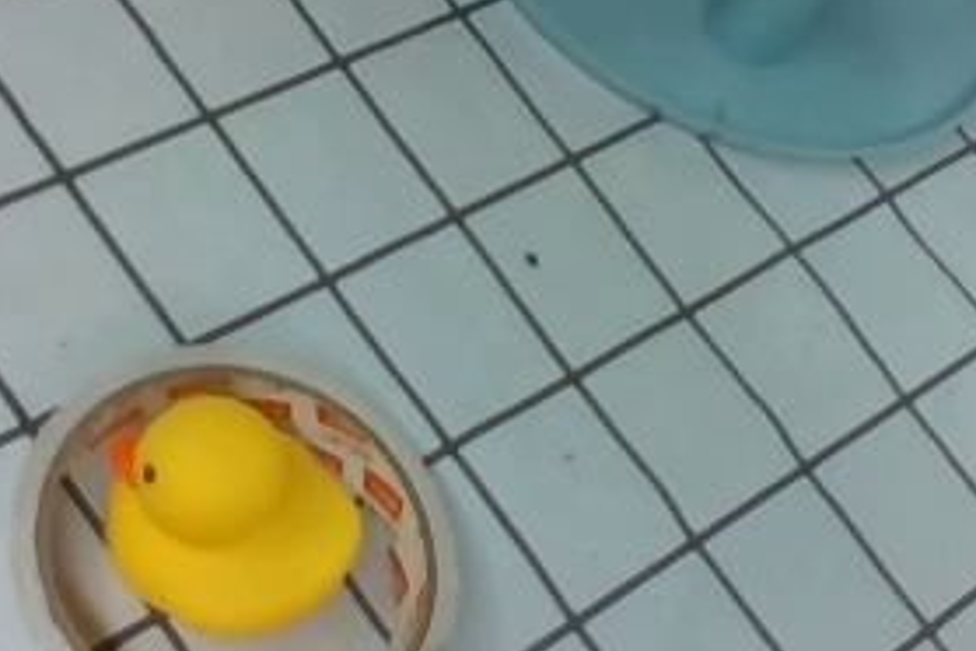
Estimate the yellow duck at column 236, row 533's real width, not how big it looks in the image. For the yellow duck at column 236, row 533, the width is 5.1 centimetres.
